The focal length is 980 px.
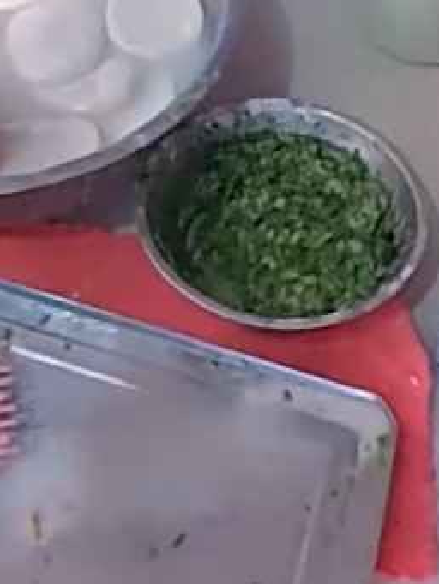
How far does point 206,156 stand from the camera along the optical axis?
0.710m

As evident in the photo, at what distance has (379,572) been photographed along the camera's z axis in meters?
0.579

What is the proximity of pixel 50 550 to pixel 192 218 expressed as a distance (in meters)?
0.253

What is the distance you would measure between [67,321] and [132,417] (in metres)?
0.082

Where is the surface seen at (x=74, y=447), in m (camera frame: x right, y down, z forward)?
(-0.091, 0.097, 0.619)

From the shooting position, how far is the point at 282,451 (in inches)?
24.49

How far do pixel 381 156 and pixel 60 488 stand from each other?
31.5 centimetres

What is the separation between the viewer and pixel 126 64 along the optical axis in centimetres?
72.6

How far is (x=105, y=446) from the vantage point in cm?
62.0

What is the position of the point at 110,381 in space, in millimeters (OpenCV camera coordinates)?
(-72, 58, 647)

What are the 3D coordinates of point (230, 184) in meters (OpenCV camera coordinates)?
(0.008, -0.078, 0.701)

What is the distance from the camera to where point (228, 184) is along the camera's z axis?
2.303 feet

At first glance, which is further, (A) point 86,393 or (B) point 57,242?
(B) point 57,242

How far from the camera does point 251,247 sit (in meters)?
0.675

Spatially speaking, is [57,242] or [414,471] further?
[57,242]

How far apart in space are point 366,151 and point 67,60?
0.774ft

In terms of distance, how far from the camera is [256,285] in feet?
2.228

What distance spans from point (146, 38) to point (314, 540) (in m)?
0.385

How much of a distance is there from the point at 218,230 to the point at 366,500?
0.210 m

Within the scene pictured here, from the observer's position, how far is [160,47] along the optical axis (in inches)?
28.88
